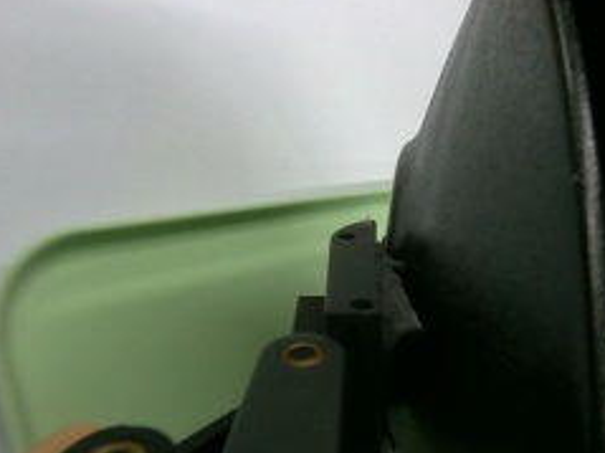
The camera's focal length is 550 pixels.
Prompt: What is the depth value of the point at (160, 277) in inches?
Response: around 8.9 in

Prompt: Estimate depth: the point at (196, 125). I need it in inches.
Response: around 10.8 in

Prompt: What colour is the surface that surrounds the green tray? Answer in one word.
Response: White

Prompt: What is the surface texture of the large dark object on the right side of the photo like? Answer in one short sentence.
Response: It has a fine, grainy, speckled texture.

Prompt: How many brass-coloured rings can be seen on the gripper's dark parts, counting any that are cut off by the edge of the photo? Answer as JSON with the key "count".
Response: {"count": 2}

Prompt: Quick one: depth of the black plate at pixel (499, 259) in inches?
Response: around 2.6 in

